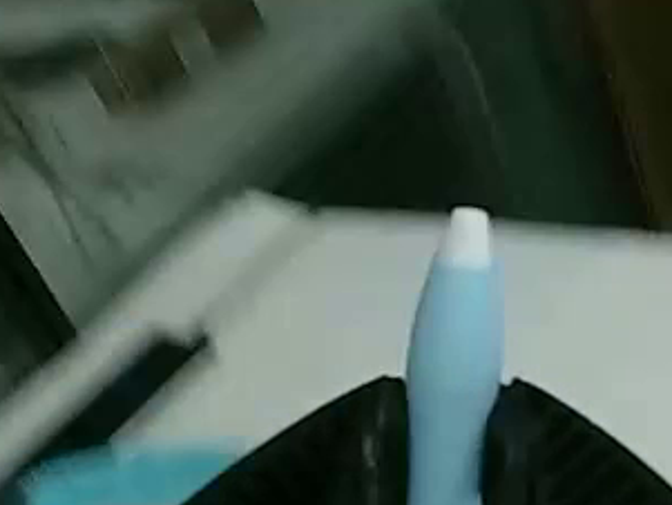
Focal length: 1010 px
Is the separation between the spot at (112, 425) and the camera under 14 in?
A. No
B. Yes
A.
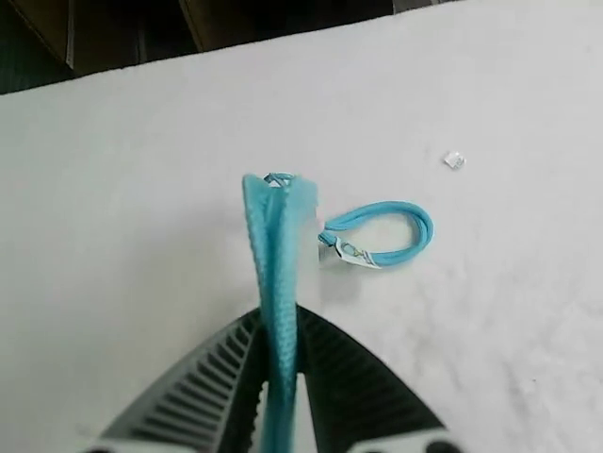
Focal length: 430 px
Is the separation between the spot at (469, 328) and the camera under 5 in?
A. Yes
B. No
B.
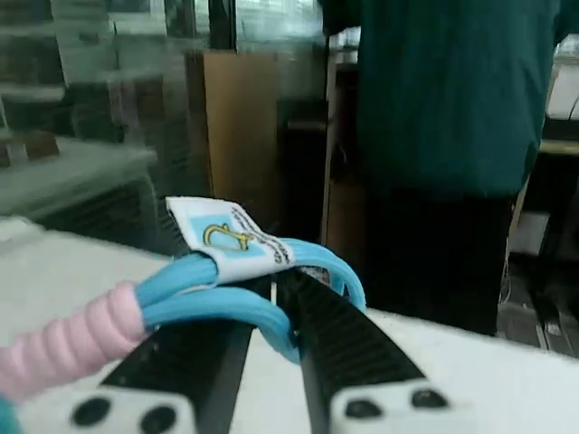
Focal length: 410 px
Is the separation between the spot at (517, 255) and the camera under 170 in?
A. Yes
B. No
A.
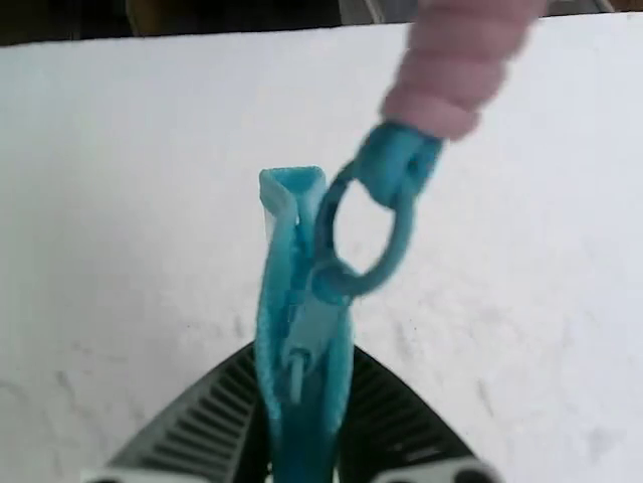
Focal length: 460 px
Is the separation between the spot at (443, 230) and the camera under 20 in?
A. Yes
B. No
A.
